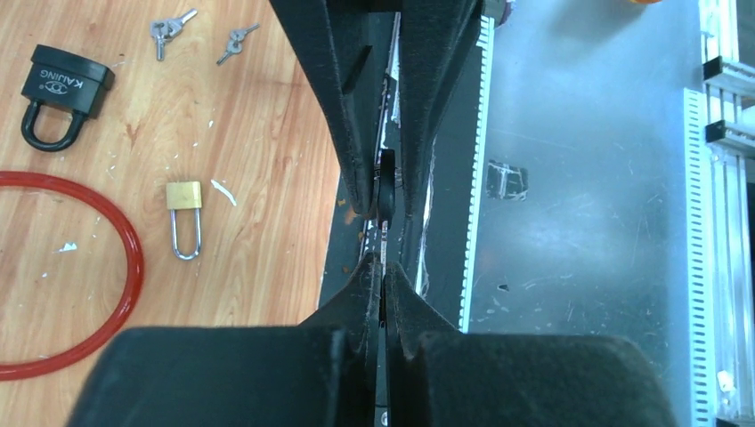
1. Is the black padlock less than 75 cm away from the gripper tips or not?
Yes.
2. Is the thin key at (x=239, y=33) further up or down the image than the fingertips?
Up.
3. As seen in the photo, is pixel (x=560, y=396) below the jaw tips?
Yes.
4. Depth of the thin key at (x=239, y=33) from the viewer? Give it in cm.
40.6 cm.
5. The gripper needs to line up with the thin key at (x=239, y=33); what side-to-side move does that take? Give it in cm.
Left 15.9 cm.
